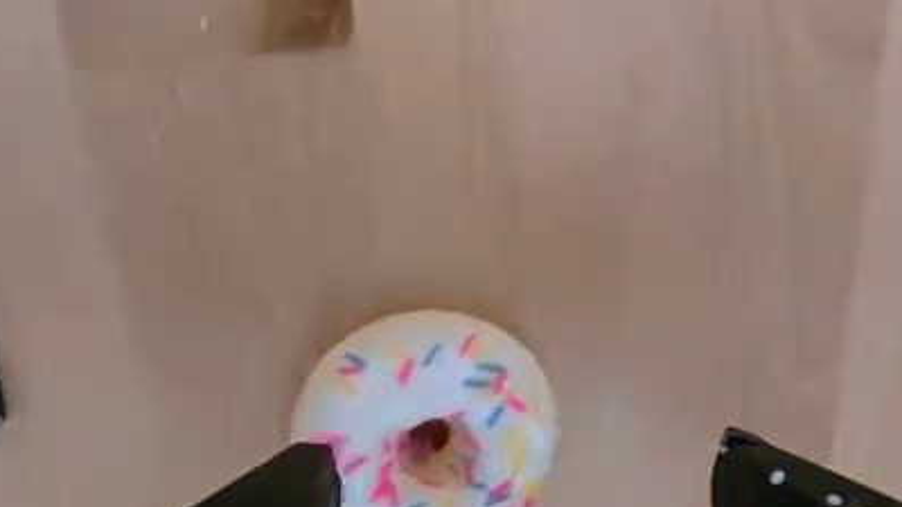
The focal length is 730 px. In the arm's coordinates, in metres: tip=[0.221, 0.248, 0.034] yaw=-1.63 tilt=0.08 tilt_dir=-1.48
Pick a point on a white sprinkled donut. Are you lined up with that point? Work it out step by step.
White sprinkled donut: at (425, 433)
Going straight down, the gripper lands at: (513, 413)
Error right in the picture ≈ -0.015 m
Error up in the picture ≈ -0.006 m
Picture right, in the arm's axes = (cos(yaw), sin(yaw)) = (cos(-1.63), sin(-1.63)) = (-0.059, -0.998)
Picture up, in the arm's axes = (-sin(yaw), cos(yaw)) = (0.998, -0.059)
Move = error right × picture right + error up × picture up = -0.015 × (-0.059, -0.998) + (-0.006) × (0.998, -0.059) = (-0.005, 0.015) m
Target = tip + move = (0.221, 0.248) + (-0.005, 0.015) = (0.216, 0.263) m
Distance to move = √((-0.005)² + 0.015²) = 0.016 m
Lined up (within 0.02 m)? 0.016 < 0.02, so yes
